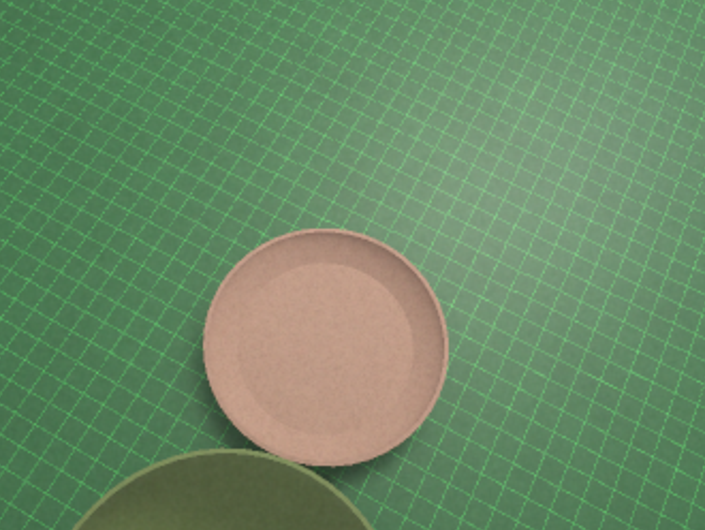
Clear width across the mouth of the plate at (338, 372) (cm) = 19
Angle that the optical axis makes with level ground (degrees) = 68
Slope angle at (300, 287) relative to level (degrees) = 0
